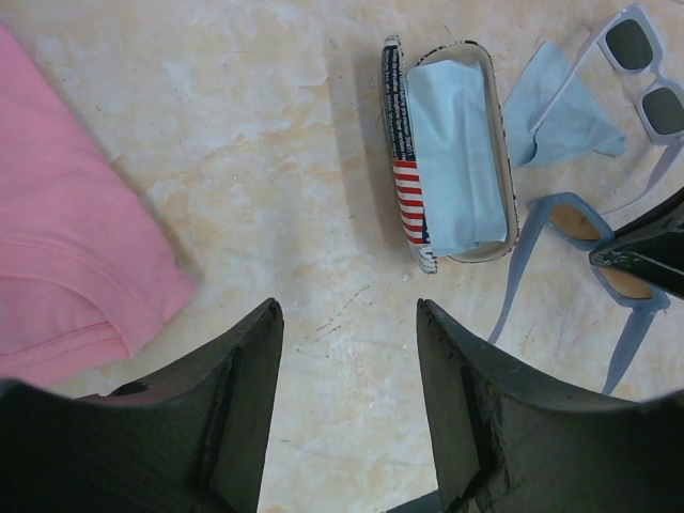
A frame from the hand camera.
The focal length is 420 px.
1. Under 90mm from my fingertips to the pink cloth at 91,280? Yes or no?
no
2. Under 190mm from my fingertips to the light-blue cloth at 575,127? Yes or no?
no
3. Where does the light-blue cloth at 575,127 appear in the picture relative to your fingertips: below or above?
above
